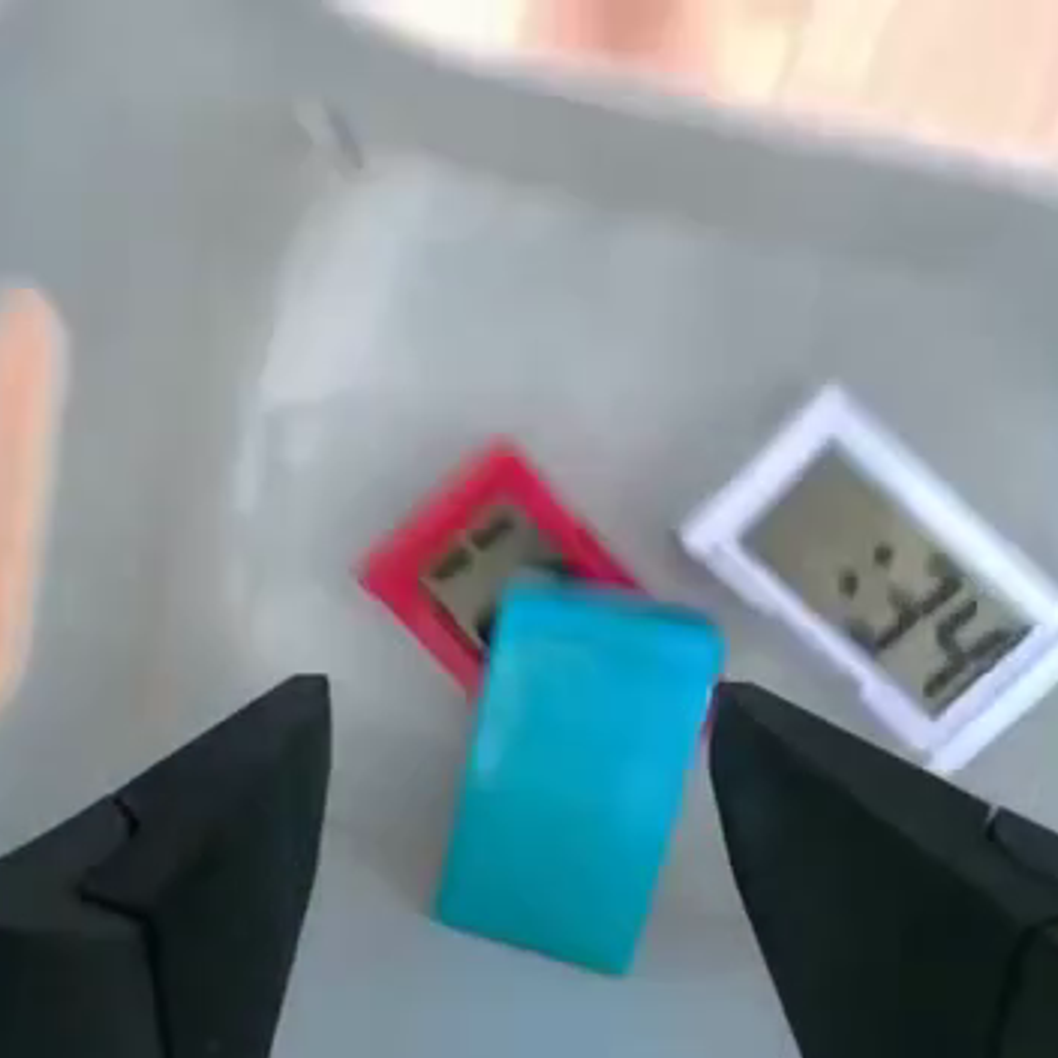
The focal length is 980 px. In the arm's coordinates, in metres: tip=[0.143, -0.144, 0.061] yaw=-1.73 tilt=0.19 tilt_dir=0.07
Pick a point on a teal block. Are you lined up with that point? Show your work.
Teal block: pixel (575, 773)
Spot straight below the gripper: (504, 629)
Error right in the image ≈ 0.011 m
Error up in the image ≈ -0.024 m
Image right, in the arm's axes = (cos(yaw), sin(yaw)) = (cos(-1.73), sin(-1.73)) = (-0.159, -0.987)
Image up, in the arm's axes = (-sin(yaw), cos(yaw)) = (0.987, -0.159)
Move = error right × image right + error up × image up = 0.011 × (-0.159, -0.987) + (-0.024) × (0.987, -0.159) = (-0.025, -0.007) m
Goal = tip + move = (0.143, -0.144) + (-0.025, -0.007) = (0.118, -0.151) m
Distance to move = √((-0.025)² + (-0.007)²) = 0.026 m
Lined up (within 0.02 m)? 0.026 ≥ 0.02, so no
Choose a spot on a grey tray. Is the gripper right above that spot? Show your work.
Grey tray: pixel (106, 359)
Spot straight below the gripper: (504, 629)
Error right in the image ≈ -0.073 m
Error up in the image ≈ 0.043 m
Image right, in the arm's axes = (cos(yaw), sin(yaw)) = (cos(-1.73), sin(-1.73)) = (-0.159, -0.987)
Image up, in the arm's axes = (-sin(yaw), cos(yaw)) = (0.987, -0.159)
Move = error right × image right + error up × image up = -0.073 × (-0.159, -0.987) + 0.043 × (0.987, -0.159) = (0.054, 0.065) m
Goal = tip + move = (0.143, -0.144) + (0.054, 0.065) = (0.197, -0.079) m
Distance to move = √(0.054² + 0.065²) = 0.085 m
Lined up (within 0.02 m)? 0.085 ≥ 0.02, so no
